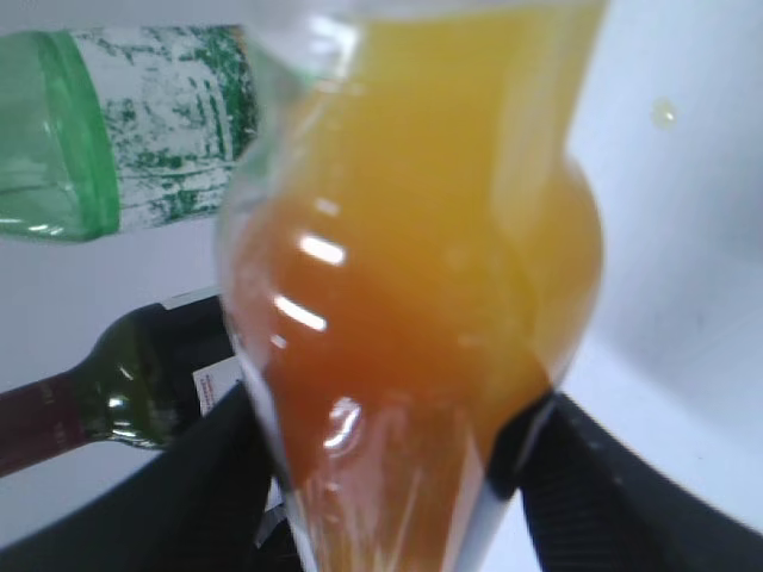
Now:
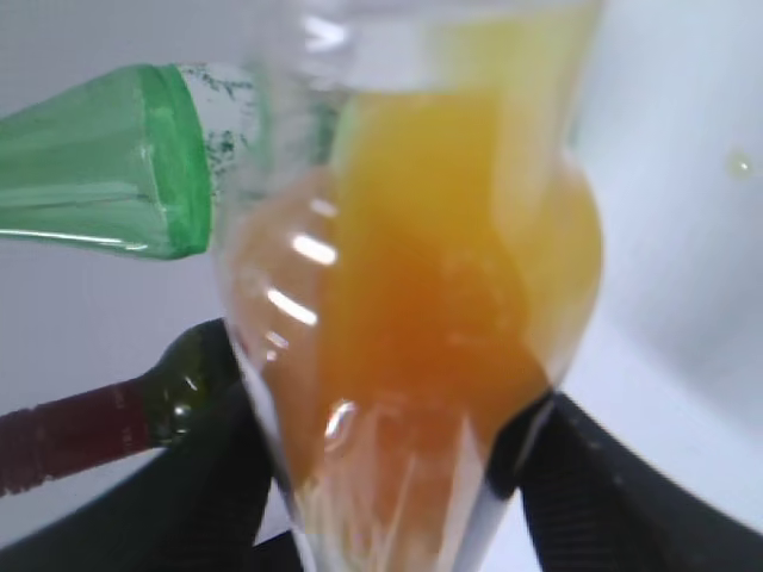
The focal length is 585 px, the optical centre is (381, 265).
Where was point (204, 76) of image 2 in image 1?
[100, 41]
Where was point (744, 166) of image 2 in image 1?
[669, 116]
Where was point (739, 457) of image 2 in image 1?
[680, 407]
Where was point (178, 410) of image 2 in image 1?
[113, 402]
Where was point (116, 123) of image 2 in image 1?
[6, 96]
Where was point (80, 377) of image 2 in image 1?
[24, 378]
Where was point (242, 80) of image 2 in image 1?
[143, 44]
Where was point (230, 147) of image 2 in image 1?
[132, 116]
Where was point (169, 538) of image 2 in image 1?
on the gripper
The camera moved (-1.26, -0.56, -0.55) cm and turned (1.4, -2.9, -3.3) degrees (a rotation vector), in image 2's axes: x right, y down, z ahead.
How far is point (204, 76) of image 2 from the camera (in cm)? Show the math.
Same point in image 1: (100, 41)
Lens distortion: small
With the camera's turn undone = (100, 41) rotated by (-1.4, 2.9, 3.3) degrees = (150, 47)
Disparity in x = 150 − 204 = -54 px
Pixels from centre = 150 − 381 = -231 px
Depth = (focal length × move right − pixels from centre × move ahead) ÷ disparity = (585 × (-1.26) − (-231) × (-0.55)) ÷ (-54) = (-737.1 − 127.05) ÷ (-54) = -864.15 ÷ (-54) = 16.0 cm
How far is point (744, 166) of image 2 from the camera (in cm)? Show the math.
Same point in image 1: (669, 116)
Lens distortion: small
With the camera's turn undone = (669, 116) rotated by (-1.4, 2.9, 3.3) degrees = (713, 145)
Disparity in x = 713 − 744 = -31 px
Pixels from centre = 713 − 381 = 332 px
Depth = (focal length × move right − pixels from centre × move ahead) ÷ disparity = (585 × (-1.26) − 332 × (-0.55)) ÷ (-31) = (-737.1 − (-182.6)) ÷ (-31) = -554.5 ÷ (-31) = 17.9 cm
